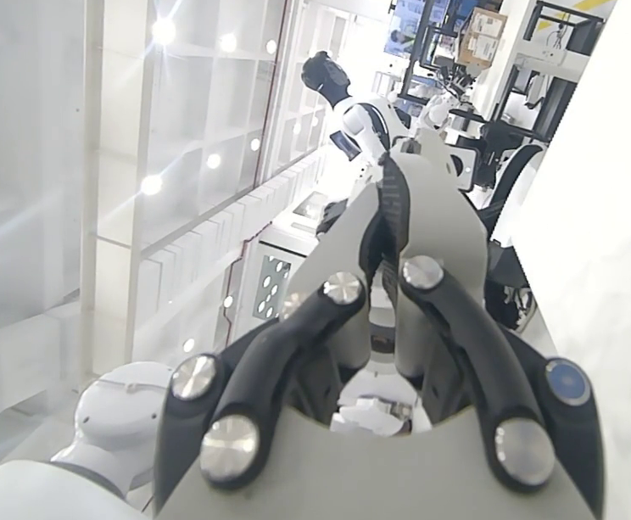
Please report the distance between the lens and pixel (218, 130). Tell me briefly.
From the lens, pixel (218, 130) is about 5.772m away.
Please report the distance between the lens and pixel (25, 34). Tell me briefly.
From the lens, pixel (25, 34) is about 3.833m away.
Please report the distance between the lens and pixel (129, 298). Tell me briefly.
From the lens, pixel (129, 298) is about 5.249m away.
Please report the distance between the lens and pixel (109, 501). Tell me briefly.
From the lens, pixel (109, 501) is about 0.447m away.
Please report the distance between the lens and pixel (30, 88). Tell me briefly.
From the lens, pixel (30, 88) is about 4.098m away.
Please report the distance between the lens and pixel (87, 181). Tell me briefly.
From the lens, pixel (87, 181) is about 4.761m away.
